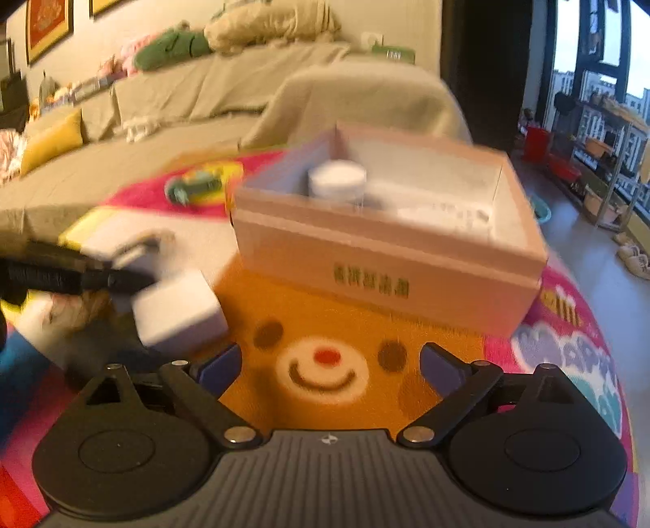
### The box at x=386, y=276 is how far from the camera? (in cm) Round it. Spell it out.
Eighteen centimetres.

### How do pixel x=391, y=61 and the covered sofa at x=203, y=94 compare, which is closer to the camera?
Pixel x=391, y=61.

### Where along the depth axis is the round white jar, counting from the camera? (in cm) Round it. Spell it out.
Twenty-five centimetres.

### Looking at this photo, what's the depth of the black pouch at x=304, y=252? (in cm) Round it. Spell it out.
No black pouch in view.

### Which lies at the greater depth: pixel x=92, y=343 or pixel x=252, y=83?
Pixel x=252, y=83.

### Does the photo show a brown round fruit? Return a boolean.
False

